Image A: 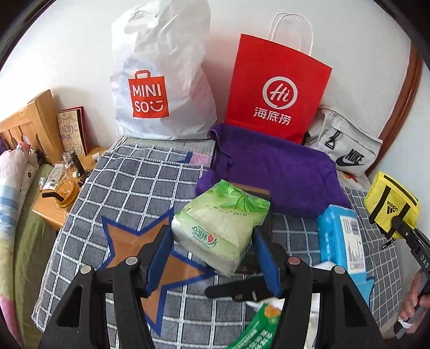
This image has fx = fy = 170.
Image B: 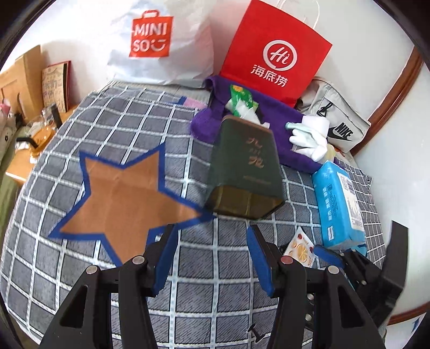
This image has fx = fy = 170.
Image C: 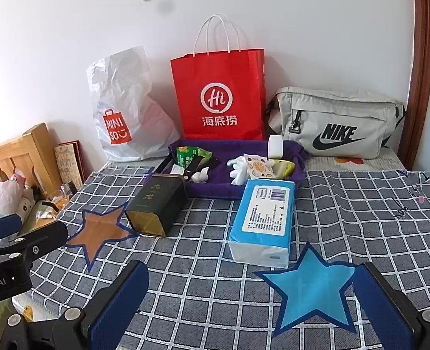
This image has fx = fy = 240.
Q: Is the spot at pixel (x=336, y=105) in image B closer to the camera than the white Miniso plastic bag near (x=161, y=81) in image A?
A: no
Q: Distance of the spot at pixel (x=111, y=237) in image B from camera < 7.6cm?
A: no
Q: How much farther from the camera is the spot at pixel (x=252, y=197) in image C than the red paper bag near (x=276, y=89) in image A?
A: 10.6cm
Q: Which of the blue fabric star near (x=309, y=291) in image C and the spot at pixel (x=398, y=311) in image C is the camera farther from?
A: the blue fabric star near (x=309, y=291) in image C
